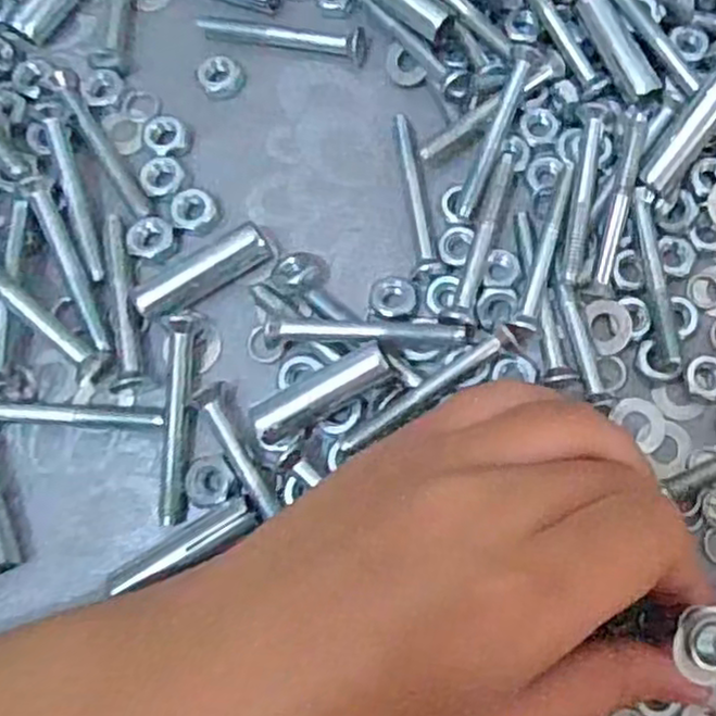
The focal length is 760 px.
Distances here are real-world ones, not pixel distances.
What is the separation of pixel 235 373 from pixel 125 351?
3.0cm

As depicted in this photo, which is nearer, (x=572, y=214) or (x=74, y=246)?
(x=572, y=214)

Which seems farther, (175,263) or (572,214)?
(175,263)

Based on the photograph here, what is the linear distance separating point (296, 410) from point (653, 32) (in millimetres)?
155

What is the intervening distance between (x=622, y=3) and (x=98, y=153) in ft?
0.555

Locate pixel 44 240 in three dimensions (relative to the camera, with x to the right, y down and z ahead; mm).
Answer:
(-90, -37, 249)

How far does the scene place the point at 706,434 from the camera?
207mm

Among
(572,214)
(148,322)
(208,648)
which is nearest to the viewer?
(208,648)

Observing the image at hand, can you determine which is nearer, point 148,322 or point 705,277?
point 705,277

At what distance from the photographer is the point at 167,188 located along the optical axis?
249 mm

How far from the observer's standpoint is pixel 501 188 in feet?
0.735

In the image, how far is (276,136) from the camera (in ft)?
0.820

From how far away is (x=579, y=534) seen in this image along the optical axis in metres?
0.148

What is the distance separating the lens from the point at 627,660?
170 millimetres

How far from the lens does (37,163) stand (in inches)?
9.93

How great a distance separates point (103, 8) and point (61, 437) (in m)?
0.141

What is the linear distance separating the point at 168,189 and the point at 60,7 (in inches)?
3.15

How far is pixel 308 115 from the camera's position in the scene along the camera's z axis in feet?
0.819

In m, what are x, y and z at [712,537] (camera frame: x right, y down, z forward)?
(0.098, 0.049, 0.199)

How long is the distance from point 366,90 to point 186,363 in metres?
0.103

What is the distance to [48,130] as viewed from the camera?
0.252 m

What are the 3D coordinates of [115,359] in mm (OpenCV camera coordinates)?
(-66, -1, 237)

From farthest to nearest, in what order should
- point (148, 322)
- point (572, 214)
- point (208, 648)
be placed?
1. point (148, 322)
2. point (572, 214)
3. point (208, 648)
